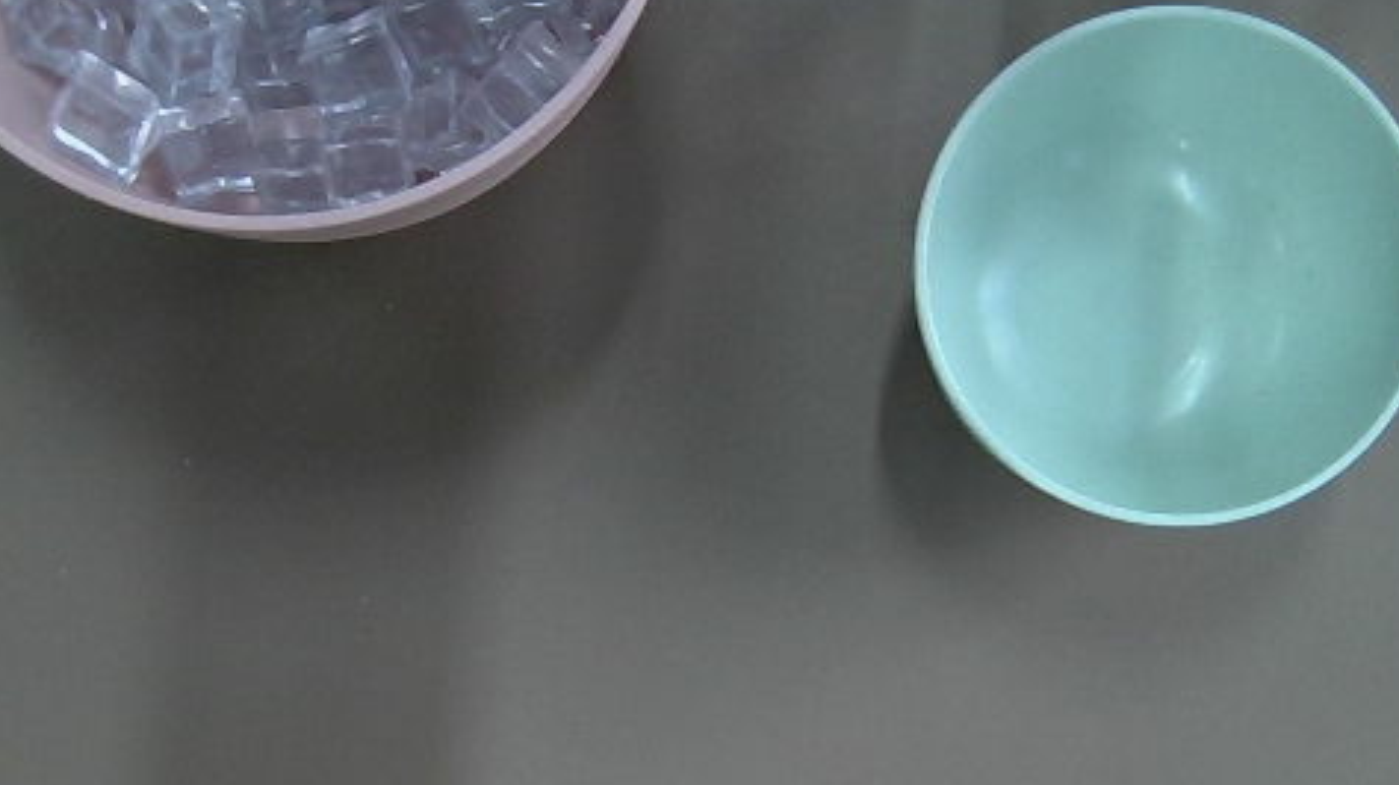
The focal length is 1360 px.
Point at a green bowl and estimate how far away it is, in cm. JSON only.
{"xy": [1179, 249], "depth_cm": 40.2}
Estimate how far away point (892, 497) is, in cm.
41.0
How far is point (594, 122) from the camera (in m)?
0.412
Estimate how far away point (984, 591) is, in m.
0.410
